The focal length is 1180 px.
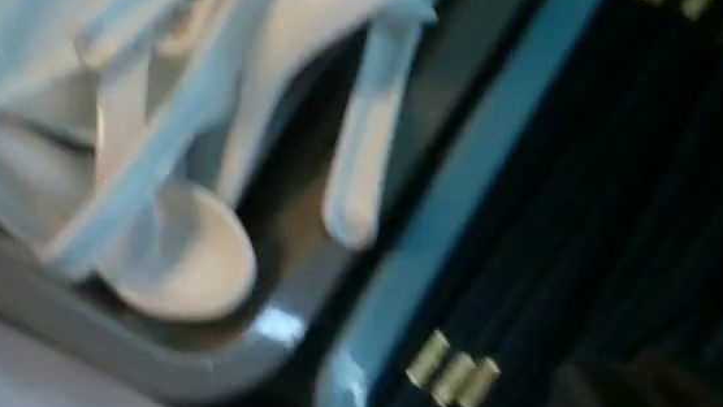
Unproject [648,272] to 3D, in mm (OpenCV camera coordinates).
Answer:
(100, 24, 436)

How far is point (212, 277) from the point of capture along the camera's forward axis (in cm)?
32.6

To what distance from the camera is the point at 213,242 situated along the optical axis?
33.0cm

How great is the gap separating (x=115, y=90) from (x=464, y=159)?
0.101 m

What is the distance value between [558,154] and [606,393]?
336mm

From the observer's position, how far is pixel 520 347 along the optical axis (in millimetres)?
415

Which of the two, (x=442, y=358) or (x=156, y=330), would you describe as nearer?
(x=156, y=330)

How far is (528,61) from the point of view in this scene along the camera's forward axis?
13.80 inches

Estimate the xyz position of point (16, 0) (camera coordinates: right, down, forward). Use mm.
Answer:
(-97, -57, 321)

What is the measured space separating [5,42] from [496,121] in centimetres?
14.1

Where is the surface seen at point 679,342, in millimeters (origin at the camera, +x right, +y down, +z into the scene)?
(109, 48, 435)

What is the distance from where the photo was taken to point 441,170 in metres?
0.338

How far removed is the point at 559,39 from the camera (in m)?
0.355

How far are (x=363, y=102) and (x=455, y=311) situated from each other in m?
0.105

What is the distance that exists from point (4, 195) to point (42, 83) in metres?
0.033

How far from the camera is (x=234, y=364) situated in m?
0.317

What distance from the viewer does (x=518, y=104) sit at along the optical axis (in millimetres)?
347

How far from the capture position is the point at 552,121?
0.435 meters

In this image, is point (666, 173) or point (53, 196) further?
point (666, 173)

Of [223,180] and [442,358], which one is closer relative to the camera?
[223,180]

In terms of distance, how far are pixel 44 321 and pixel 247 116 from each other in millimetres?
81
